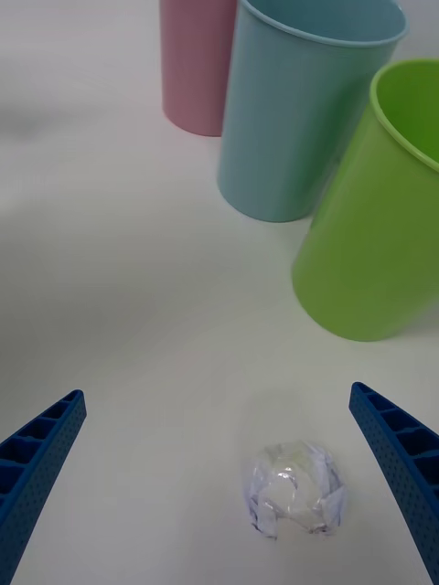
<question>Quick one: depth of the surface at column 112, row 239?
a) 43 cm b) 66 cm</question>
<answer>a) 43 cm</answer>
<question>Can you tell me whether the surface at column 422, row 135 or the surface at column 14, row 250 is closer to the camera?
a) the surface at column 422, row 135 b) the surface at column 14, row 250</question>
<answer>a) the surface at column 422, row 135</answer>
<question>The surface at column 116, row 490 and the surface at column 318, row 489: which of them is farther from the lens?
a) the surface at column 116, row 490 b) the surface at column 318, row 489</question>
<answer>a) the surface at column 116, row 490</answer>
